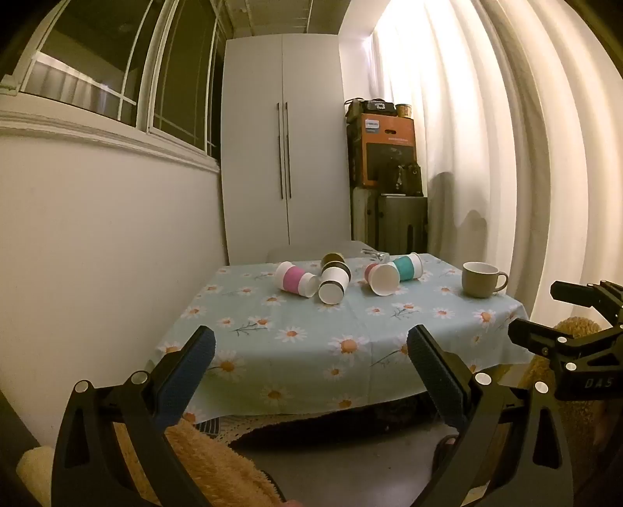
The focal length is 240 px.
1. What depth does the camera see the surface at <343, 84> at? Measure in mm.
1704mm.
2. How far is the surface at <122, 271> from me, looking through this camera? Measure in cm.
59.9cm.
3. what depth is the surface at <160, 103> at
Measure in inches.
31.4in.
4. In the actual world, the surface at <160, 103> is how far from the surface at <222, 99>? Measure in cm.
92.9cm.
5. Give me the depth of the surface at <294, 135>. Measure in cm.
168.6cm.
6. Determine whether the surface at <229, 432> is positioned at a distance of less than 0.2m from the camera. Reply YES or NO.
NO.
